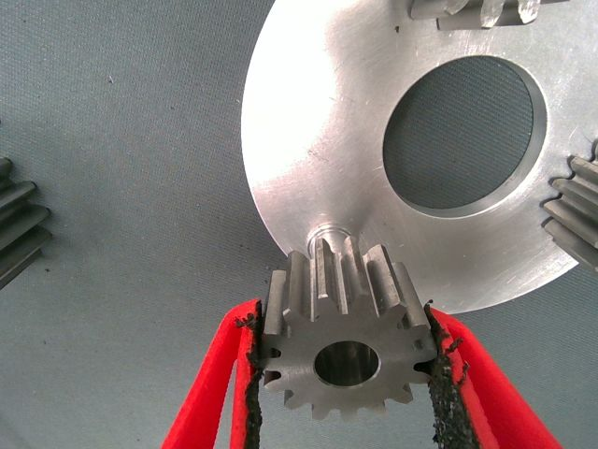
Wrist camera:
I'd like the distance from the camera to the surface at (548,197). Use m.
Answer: ~0.125 metres
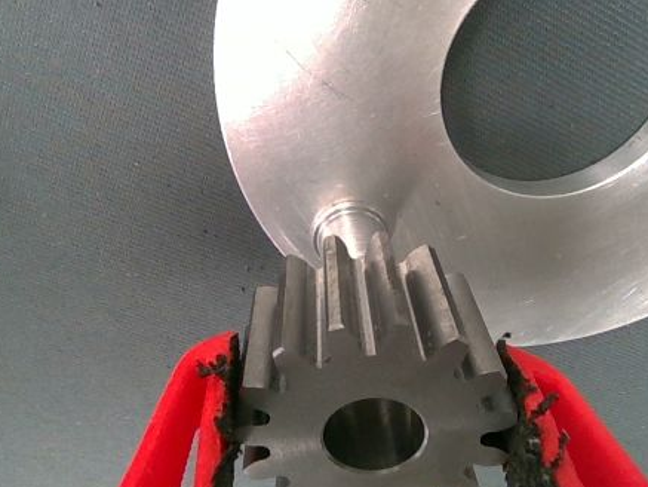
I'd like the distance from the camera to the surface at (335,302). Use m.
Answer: ~0.082 metres
